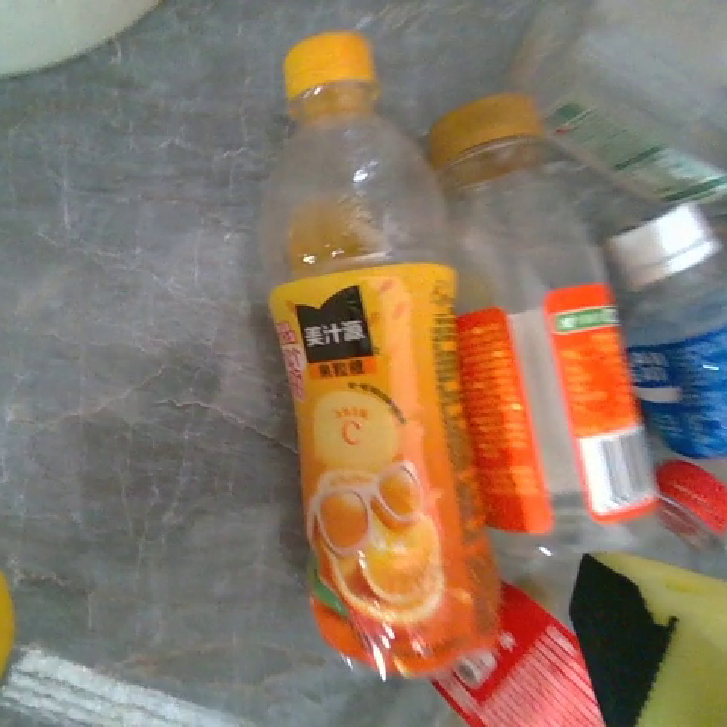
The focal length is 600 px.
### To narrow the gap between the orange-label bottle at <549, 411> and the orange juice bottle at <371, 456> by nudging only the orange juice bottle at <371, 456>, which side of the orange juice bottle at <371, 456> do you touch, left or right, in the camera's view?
left

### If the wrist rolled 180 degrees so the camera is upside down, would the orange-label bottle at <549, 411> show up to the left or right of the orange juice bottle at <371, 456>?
left

